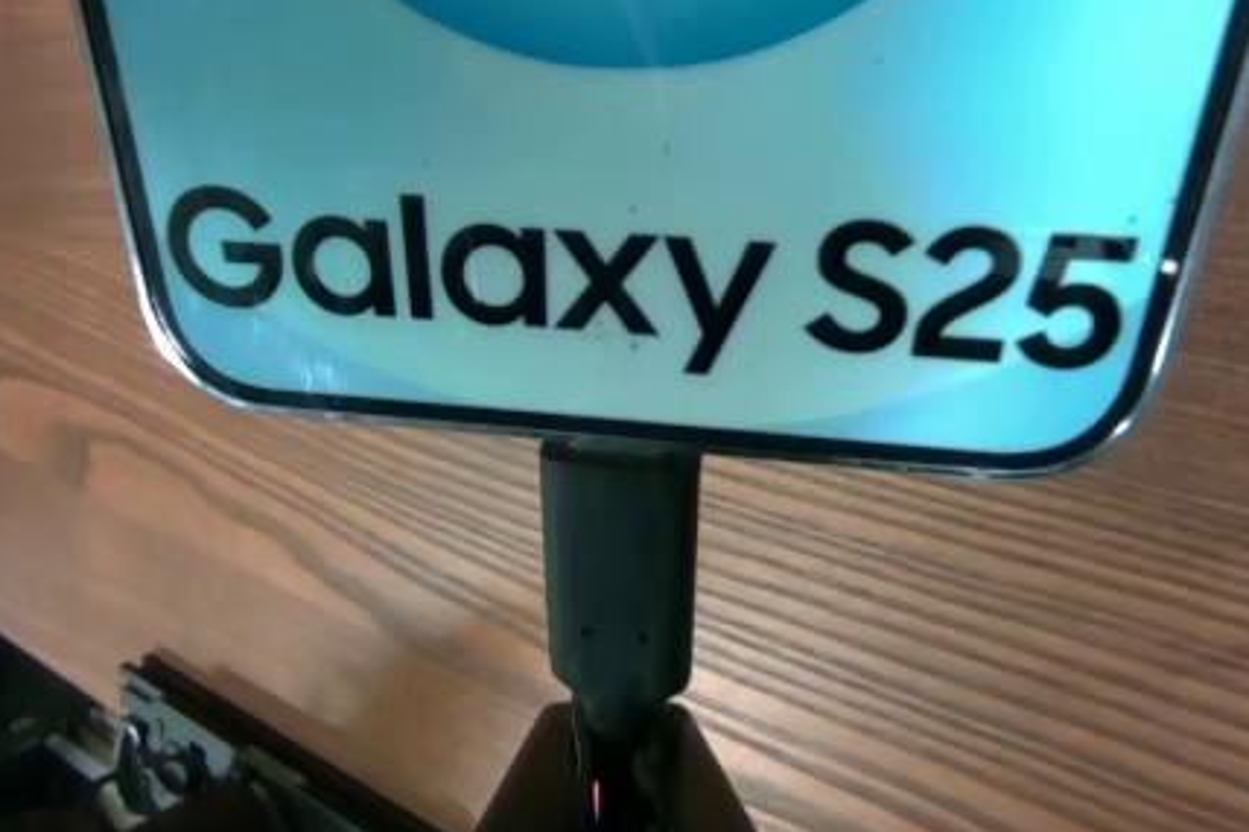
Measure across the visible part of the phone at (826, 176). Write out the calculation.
Real size ≈ 7.0 cm
Edge pixels: (118, 176), (1221, 176)
Size in pixels = 1221 - 118 = 1103 px
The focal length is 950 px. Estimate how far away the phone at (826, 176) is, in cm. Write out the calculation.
Depth = focal length * real size / size in pixels = 950 * 7.0 / 1103 = 6.0 cm
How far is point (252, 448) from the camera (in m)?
0.475
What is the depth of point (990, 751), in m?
0.287
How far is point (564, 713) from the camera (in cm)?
8.8
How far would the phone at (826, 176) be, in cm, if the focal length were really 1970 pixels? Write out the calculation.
Depth = focal length * real size / size in pixels = 1970 * 7.0 / 1103 = 12.5 cm
